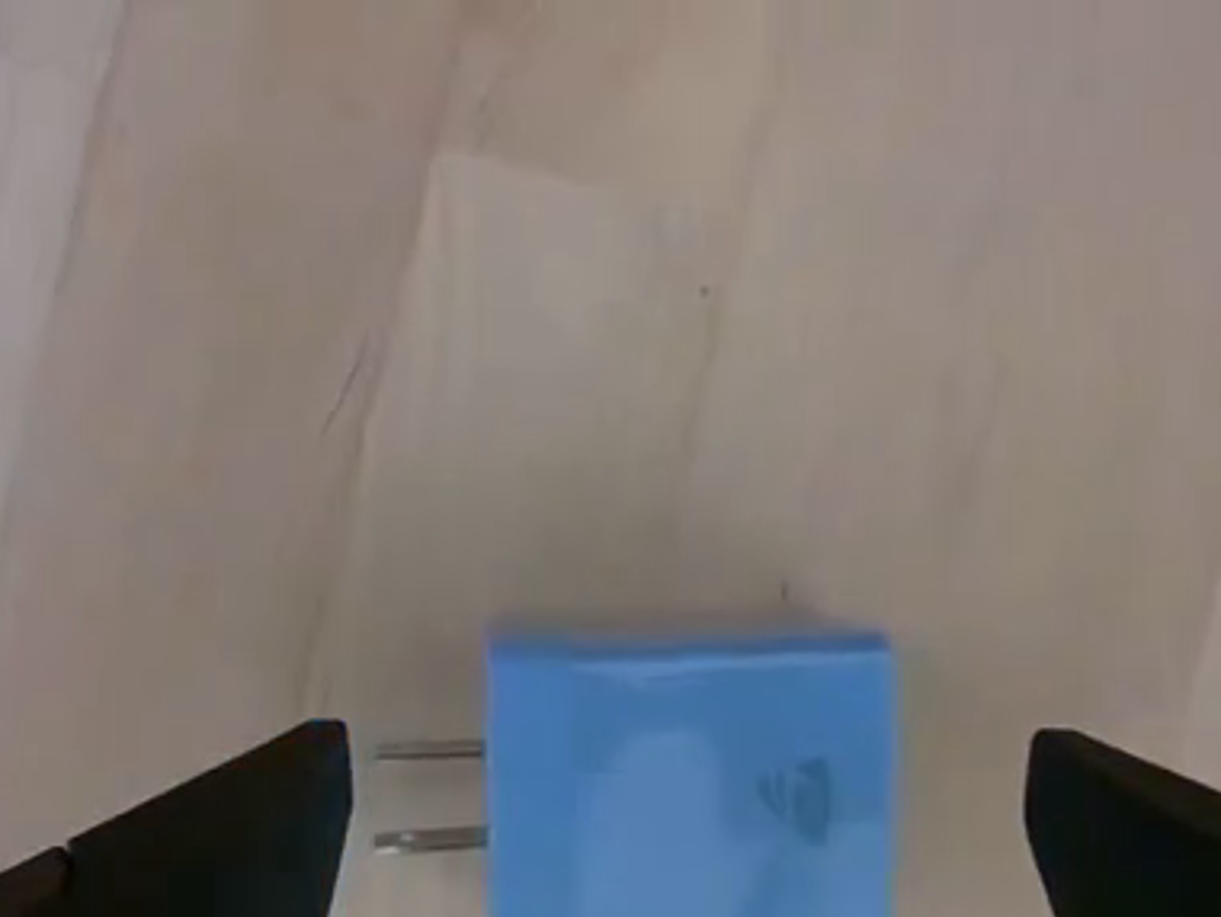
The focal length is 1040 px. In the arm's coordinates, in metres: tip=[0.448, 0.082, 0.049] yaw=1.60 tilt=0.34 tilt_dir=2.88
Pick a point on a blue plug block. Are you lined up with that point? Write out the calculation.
Blue plug block: pixel (690, 796)
Going straight down, the gripper lands at: (643, 728)
Gap right in the picture ≈ 0.007 m
Gap up in the picture ≈ -0.009 m
Picture right, in the arm's axes = (cos(yaw), sin(yaw)) = (cos(1.60), sin(1.60)) = (-0.029, 1.000)
Picture up, in the arm's axes = (-sin(yaw), cos(yaw)) = (-1.000, -0.029)
Move = gap right * picture right + gap up * picture up = 0.007 * (-0.029, 1.000) + (-0.009) * (-1.000, -0.029) = (0.009, 0.007) m
Goal = tip + move = (0.448, 0.082) + (0.009, 0.007) = (0.457, 0.089) m
Distance to move = sqrt(0.009^2 + 0.007^2) = 0.011 m
Lined up (within 0.02 m)? 0.011 < 0.02, so yes
